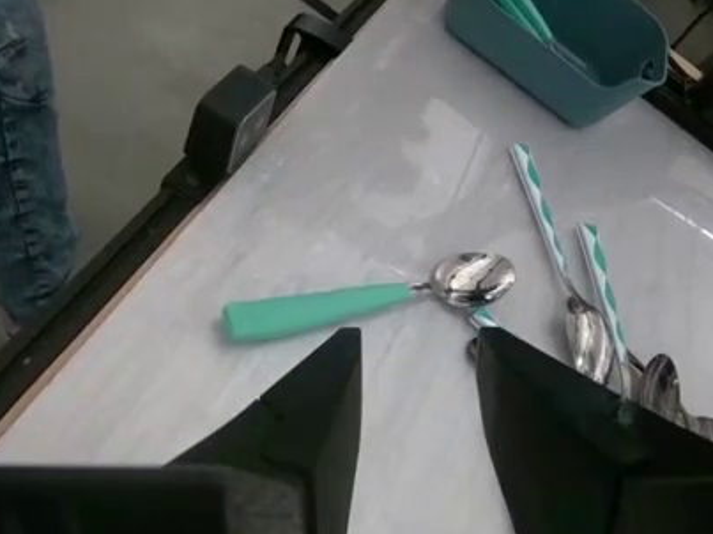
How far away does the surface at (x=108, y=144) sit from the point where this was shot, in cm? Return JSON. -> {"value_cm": 127.2}
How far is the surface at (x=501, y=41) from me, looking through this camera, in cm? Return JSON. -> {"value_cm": 48.7}
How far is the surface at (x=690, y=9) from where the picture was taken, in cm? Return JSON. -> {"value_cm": 314.3}
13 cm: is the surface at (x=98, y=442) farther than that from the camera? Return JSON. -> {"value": true}
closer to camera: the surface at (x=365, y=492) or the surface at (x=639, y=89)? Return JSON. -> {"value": "surface at (x=365, y=492)"}
